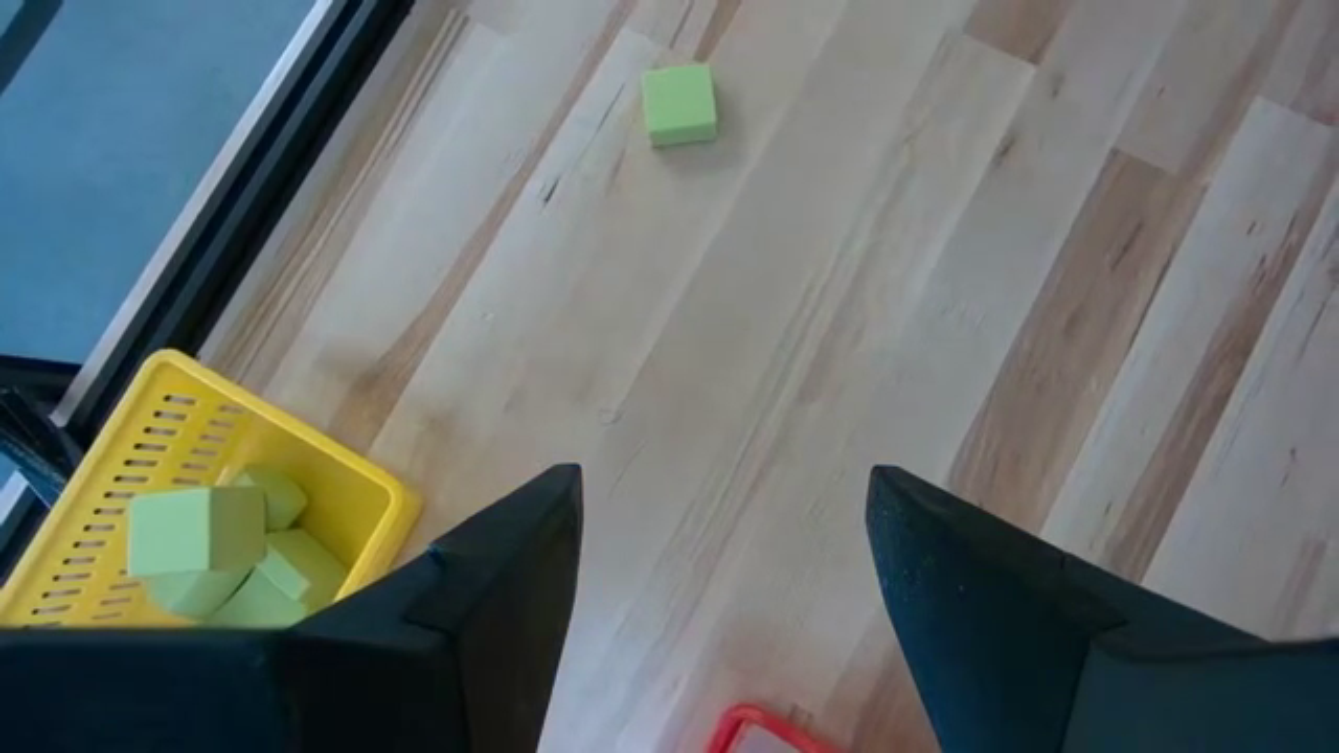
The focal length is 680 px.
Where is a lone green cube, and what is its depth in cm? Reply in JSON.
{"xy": [678, 103], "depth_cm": 29.8}
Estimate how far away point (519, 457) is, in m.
0.30
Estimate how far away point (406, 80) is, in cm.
32.3
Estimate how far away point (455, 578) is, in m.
0.07
